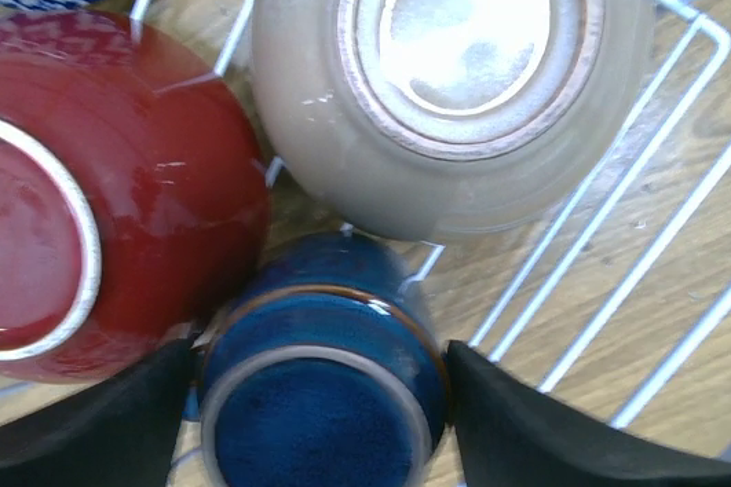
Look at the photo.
How far is the rack at <713, 175> beyond where the jaws currently end, along the gripper axis? Report lengths in inches. -> About 3.0 inches
Looking at the image, how far left or right of the fingertips is the rack at <713, 175>? Report lengths in inches. -> Right by 5.7 inches
